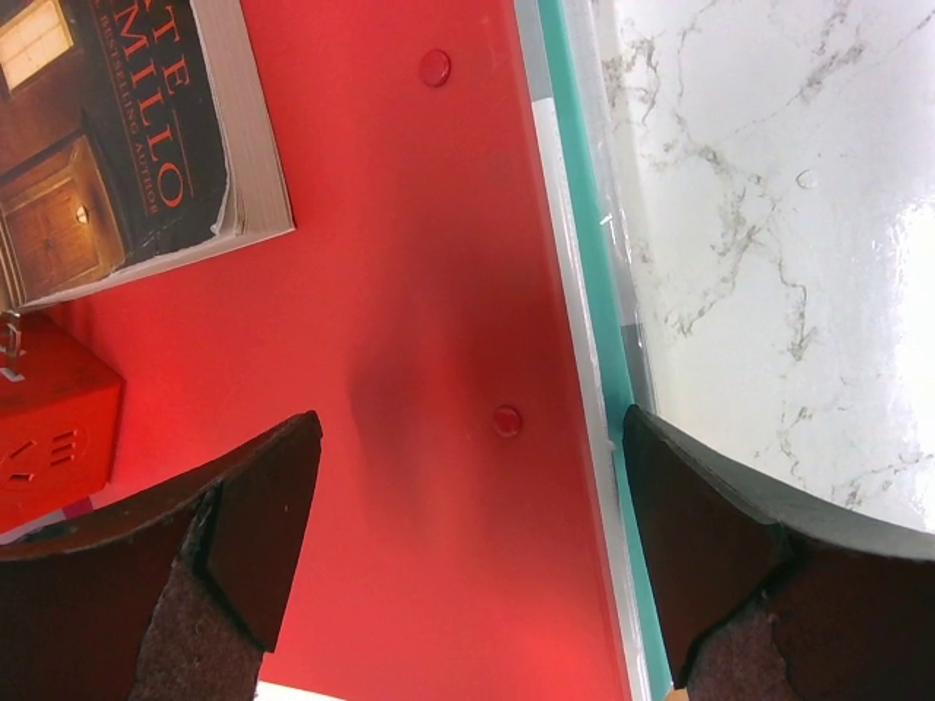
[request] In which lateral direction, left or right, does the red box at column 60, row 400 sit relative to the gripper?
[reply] left
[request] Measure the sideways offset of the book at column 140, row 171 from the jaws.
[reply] left 10 centimeters
